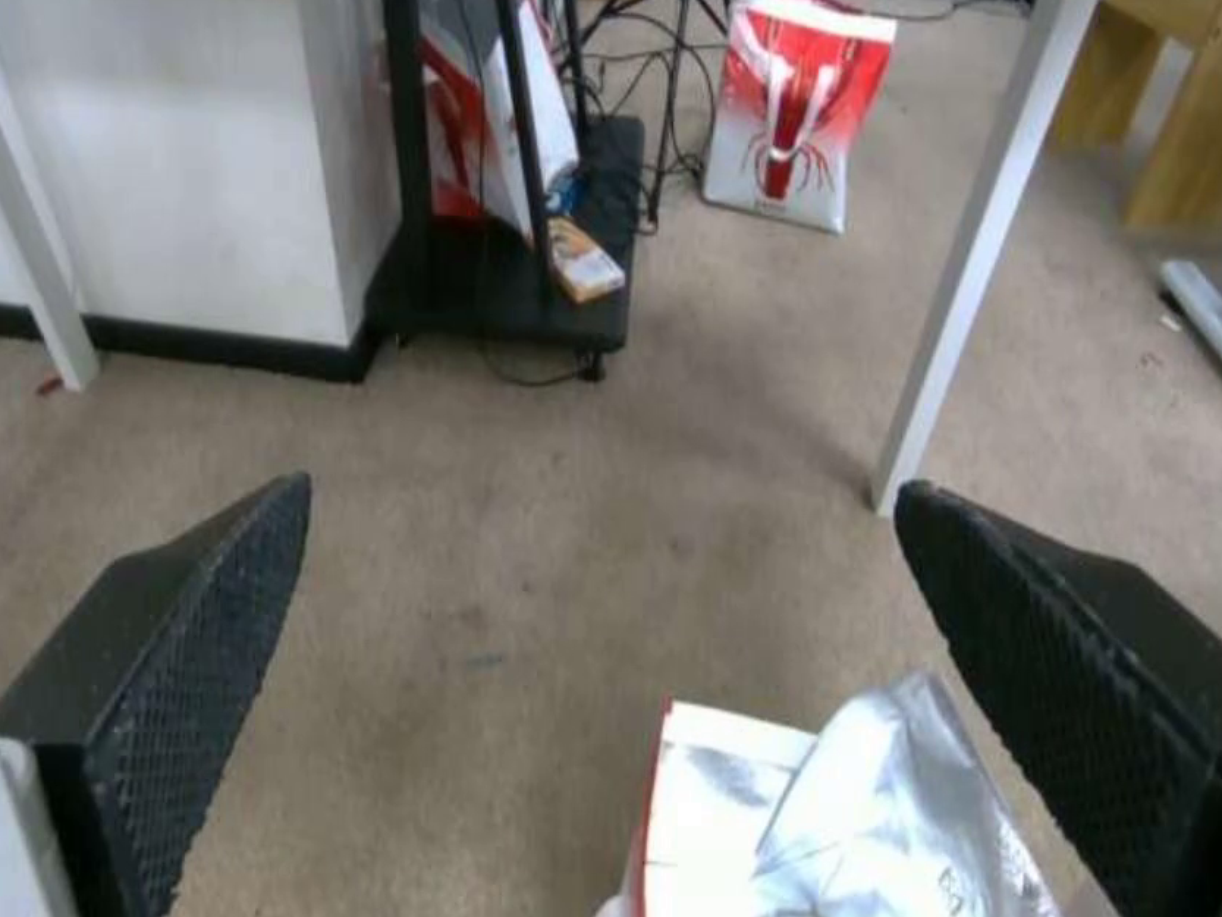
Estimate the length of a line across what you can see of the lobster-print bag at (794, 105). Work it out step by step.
Real size: about 25.9 cm
Edge pixels: (720, 87), (860, 122)
Apparent size = sqrt((860 - 720)^2 + (122 - 87)^2) = 144 px
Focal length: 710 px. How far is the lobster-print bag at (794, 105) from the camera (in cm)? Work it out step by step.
Distance from the camera = focal length * real size / apparent size = 710 * 25.9 / 144 = 127.7 cm
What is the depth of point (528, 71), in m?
1.040
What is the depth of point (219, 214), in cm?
98.7
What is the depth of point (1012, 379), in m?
1.138
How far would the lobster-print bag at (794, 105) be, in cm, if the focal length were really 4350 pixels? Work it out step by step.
Distance from the camera = focal length * real size / apparent size = 4350 * 25.9 / 144 = 782.4 cm
